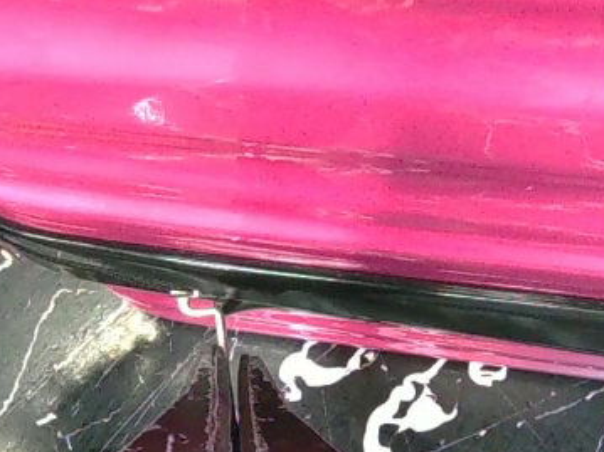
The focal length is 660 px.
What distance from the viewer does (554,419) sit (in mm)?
251

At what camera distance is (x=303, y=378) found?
10.26 inches

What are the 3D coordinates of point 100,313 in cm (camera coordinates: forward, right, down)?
(27.5, -8.7, 3.7)

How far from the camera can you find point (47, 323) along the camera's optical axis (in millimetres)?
275

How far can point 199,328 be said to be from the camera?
0.27 metres

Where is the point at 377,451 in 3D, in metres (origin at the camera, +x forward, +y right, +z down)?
(0.250, 0.029, 0.087)

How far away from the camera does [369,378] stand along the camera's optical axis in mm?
259

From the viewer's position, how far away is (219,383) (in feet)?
0.40

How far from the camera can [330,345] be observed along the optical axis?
10.39 inches

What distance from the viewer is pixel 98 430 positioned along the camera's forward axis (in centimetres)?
25.8

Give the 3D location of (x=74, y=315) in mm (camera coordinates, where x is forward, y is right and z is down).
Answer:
(276, -98, 38)

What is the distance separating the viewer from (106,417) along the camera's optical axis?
259 mm
